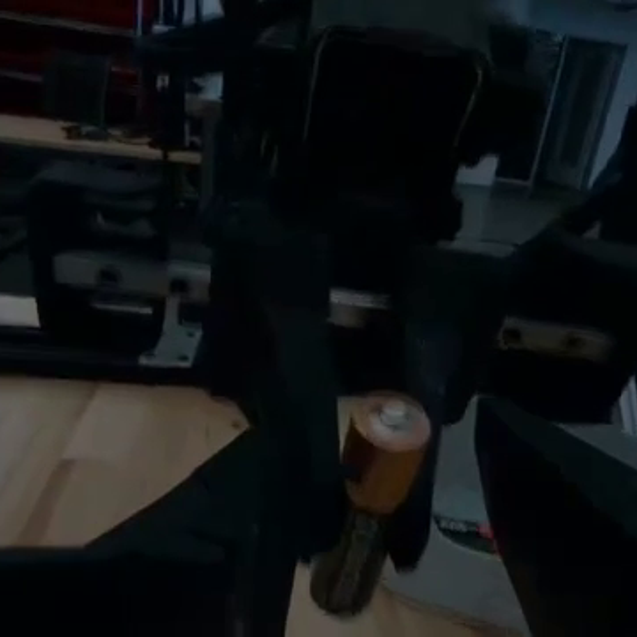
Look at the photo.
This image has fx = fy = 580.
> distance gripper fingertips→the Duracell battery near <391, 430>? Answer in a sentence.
The Duracell battery near <391, 430> is located 1.4 centimetres from the end effector's fingertips.
